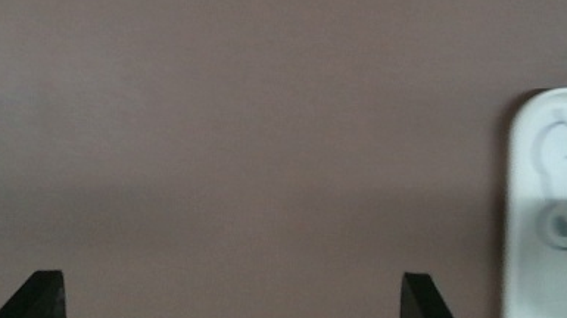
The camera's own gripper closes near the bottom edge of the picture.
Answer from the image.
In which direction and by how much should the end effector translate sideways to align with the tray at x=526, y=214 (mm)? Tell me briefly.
Should be 175 mm to the right.
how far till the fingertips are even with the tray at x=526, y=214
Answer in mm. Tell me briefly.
196 mm in the pointing direction.
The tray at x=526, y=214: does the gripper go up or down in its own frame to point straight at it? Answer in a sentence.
It's down in the gripper's frame.
